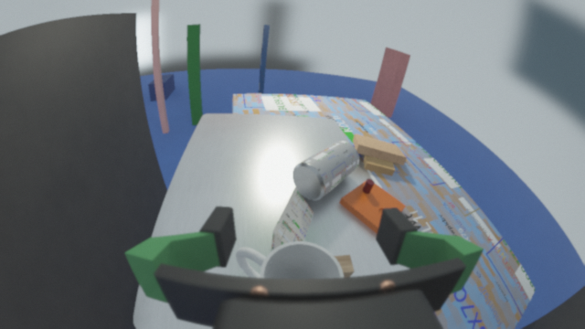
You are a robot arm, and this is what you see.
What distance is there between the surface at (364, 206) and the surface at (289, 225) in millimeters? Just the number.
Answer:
139
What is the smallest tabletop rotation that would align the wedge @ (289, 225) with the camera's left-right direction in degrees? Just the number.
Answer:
71
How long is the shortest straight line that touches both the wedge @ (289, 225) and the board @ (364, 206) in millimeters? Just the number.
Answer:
52
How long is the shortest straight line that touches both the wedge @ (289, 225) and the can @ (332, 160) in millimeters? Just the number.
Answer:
16
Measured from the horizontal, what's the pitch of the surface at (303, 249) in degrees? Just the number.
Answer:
90
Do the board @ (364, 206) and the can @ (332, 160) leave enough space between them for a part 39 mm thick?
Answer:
no
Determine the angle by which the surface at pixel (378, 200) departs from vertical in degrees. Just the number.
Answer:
90
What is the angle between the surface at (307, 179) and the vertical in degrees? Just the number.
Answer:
0
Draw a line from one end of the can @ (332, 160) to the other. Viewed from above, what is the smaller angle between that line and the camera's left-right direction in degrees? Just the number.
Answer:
47
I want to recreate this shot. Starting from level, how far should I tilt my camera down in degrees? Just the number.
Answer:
37
